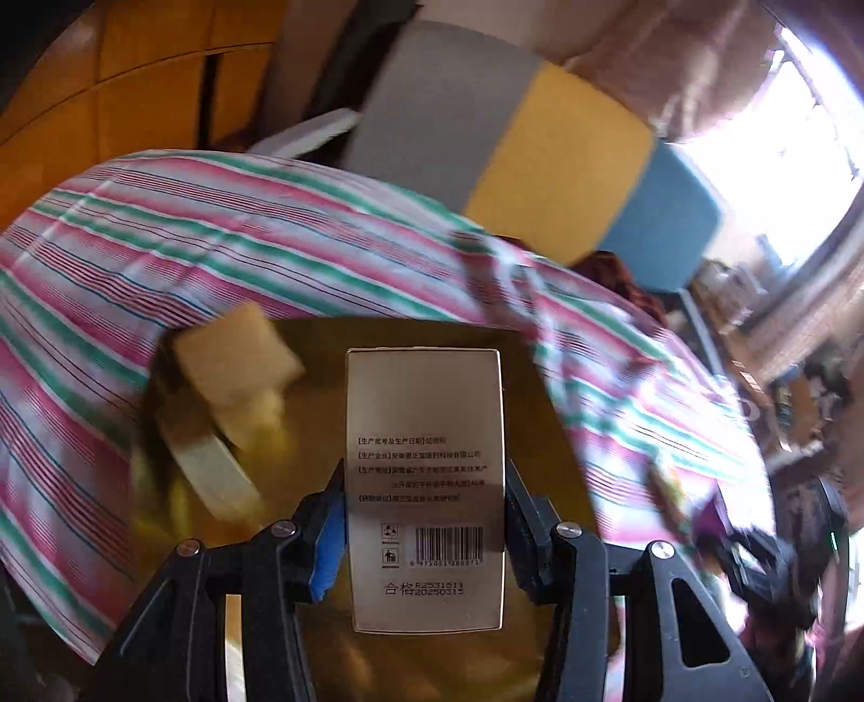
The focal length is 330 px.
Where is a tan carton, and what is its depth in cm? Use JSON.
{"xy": [424, 486], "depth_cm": 9.7}
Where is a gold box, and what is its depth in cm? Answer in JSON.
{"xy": [545, 432], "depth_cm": 24.3}
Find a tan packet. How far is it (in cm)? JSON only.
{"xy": [237, 359], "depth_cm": 15.3}
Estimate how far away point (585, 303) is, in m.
0.398
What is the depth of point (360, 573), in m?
0.084
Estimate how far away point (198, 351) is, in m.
0.139
